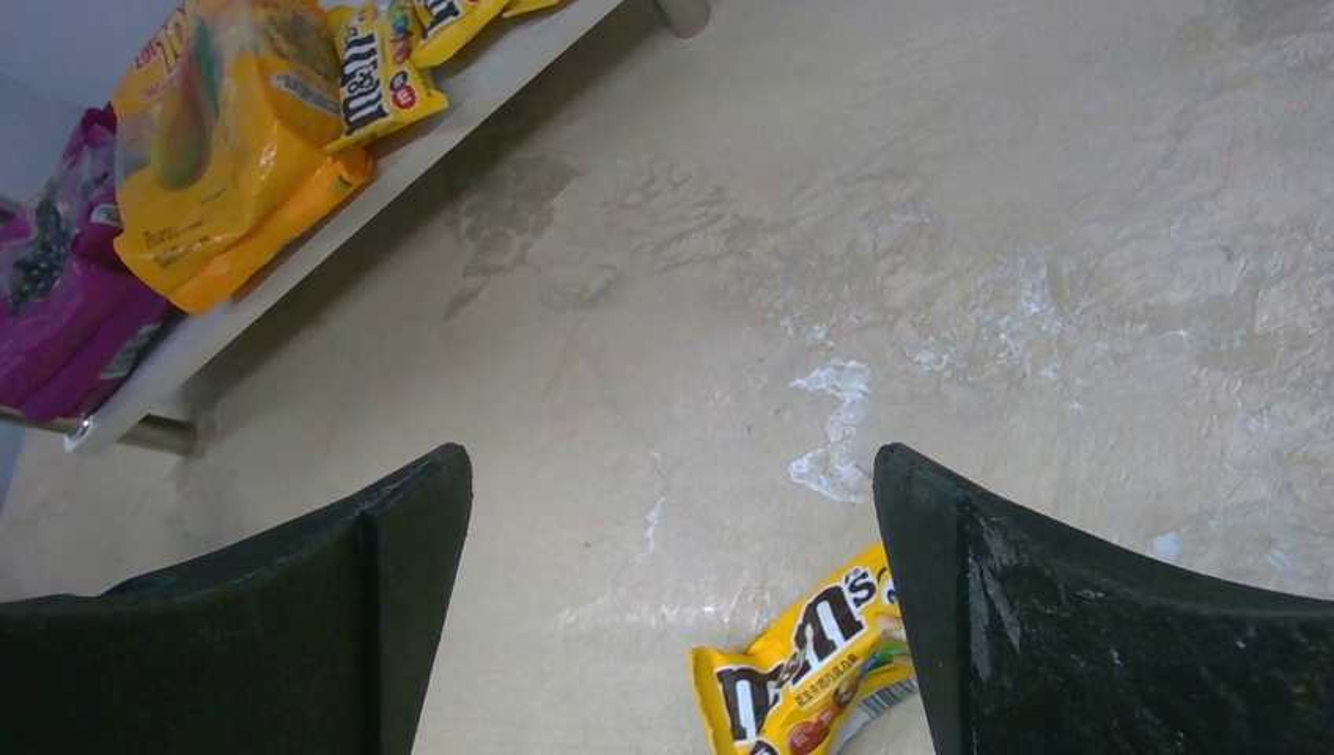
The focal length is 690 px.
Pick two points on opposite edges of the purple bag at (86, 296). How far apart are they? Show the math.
Real span ≈ 18.5 cm
Endpoints: (86, 110), (86, 414)
Apparent span = 414 - 110 = 304 px
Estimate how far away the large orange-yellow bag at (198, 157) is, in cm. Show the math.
Real span ≈ 14.4 cm
Endpoints: (124, 220), (332, 44)
Apparent span = sqrt((332 - 124)^2 + (220 - 44)^2) = 272 px
Depth = focal length * real span / apparent span = 690 * 14.4 / 272 = 36.5 cm
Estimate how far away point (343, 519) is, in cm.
9.8
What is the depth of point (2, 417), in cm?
40.6
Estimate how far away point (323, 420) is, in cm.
43.1
